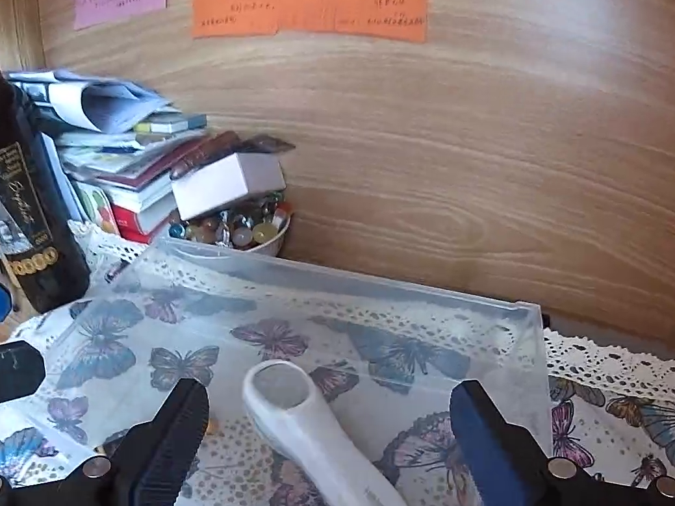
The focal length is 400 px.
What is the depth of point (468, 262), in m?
0.34
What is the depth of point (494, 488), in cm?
7.9
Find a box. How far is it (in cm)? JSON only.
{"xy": [234, 178], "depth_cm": 29.6}
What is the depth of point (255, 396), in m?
0.21
